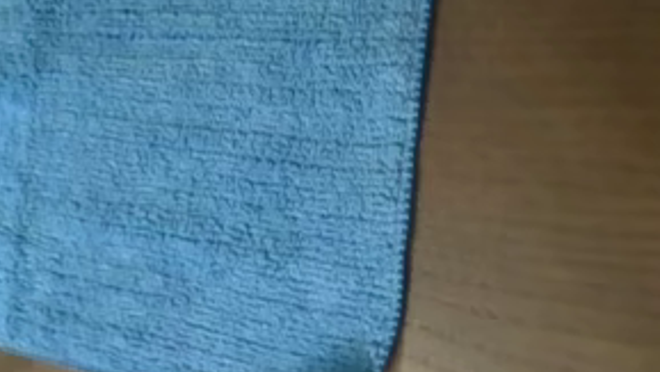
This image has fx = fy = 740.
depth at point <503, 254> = 21.0 centimeters
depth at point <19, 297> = 27.0 centimeters
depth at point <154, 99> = 25.1 centimeters
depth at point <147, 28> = 25.1 centimeters
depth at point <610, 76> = 20.3 centimeters
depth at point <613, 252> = 20.1 centimeters
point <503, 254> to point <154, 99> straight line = 12.4 centimeters
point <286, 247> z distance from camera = 23.2 centimeters
